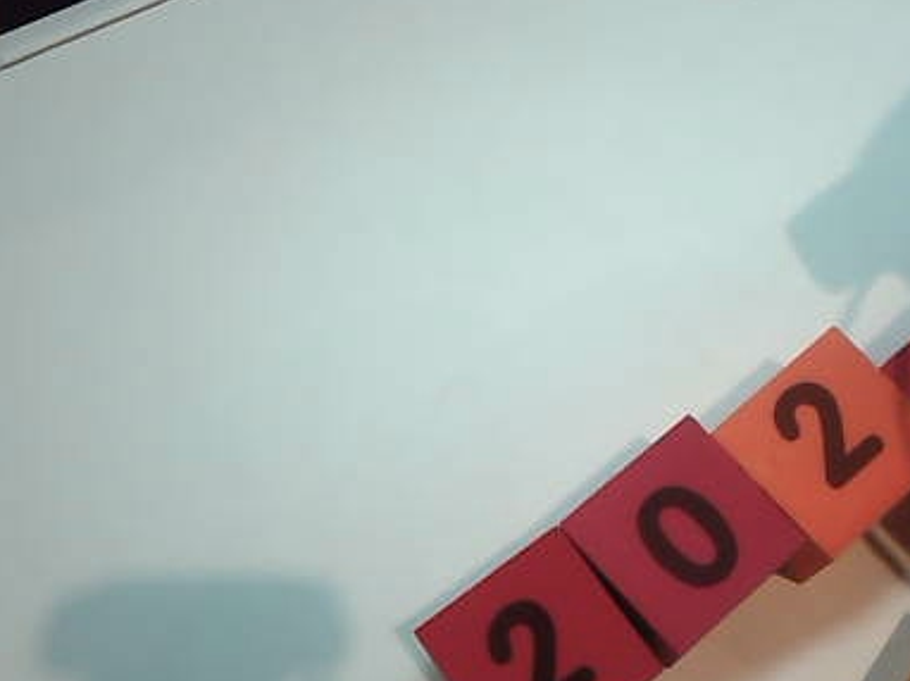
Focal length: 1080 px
Input: As a shutter curtain closes across the frame starting from the left, which is hidden last, the pinkish-red block at <534, 648> or the orange block at <830, 439>?
A: the orange block
B: the pinkish-red block
Output: A
Input: If this photo were rotated 90 degrees clockwise, would the orange block at <830, 439> be below or above the pinkish-red block at <534, 648>?
A: above
B: below
Output: B
